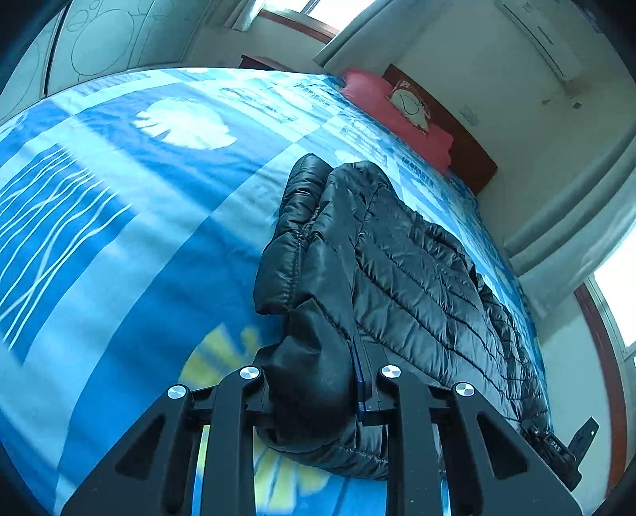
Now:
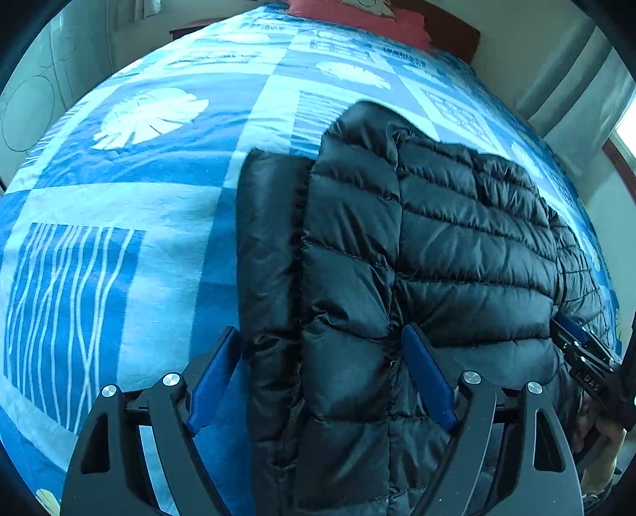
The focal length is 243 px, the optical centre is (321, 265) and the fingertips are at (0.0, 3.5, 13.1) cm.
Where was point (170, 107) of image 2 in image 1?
[205, 128]
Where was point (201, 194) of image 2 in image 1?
[191, 212]
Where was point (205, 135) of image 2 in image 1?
[217, 166]
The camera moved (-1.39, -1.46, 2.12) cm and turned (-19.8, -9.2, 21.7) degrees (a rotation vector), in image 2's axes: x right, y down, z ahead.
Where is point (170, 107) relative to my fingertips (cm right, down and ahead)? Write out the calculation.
Same point in image 1: (205, 128)
Lens distortion: too large to triangulate
Depth ≈ 17.4 cm
Right of the camera ≈ -15.6 cm
Down from the camera ≈ -16.3 cm
From the fingertips = (right, down, depth) − fingertips = (-15.6, -16.3, 17.4) − (0.0, 3.5, 13.1) = (-15.6, -19.8, 4.3) cm
Between the fingers? no
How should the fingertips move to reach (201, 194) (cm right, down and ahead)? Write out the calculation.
Same point in image 1: (191, 212)
Lens distortion: too large to triangulate
Depth ≈ 14.1 cm
Right of the camera ≈ -7.9 cm
Down from the camera ≈ -4.7 cm
From the fingertips = (right, down, depth) − fingertips = (-7.9, -4.7, 14.1) − (0.0, 3.5, 13.1) = (-7.9, -8.2, 1.0) cm
Between the fingers? no
